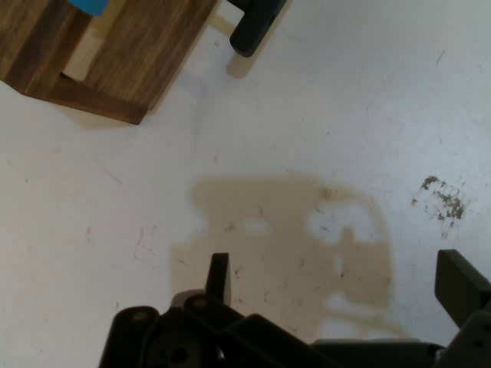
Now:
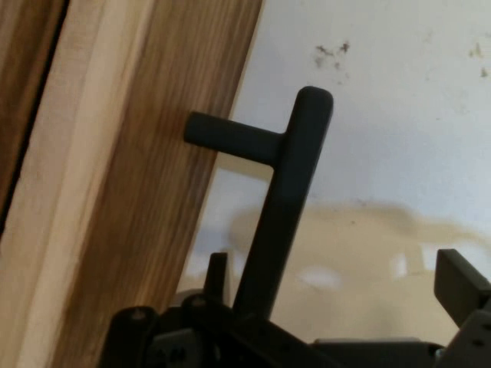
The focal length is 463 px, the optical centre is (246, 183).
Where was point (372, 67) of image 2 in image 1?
out of view
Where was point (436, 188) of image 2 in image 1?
out of view
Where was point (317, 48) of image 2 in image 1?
out of view
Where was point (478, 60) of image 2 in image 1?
out of view
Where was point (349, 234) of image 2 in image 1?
out of view
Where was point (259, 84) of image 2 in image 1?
out of view
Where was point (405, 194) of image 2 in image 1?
out of view
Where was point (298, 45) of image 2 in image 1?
out of view
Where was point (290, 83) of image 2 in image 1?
out of view
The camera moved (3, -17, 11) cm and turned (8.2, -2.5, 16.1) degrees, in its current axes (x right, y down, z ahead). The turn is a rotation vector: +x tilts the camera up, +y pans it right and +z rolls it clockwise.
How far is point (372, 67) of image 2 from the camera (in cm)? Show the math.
Same point in image 1: out of view, so can't triangulate
Depth ≈ 24.4 cm
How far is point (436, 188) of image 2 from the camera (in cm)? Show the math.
Same point in image 1: out of view, so can't triangulate
Depth ≈ 23.2 cm
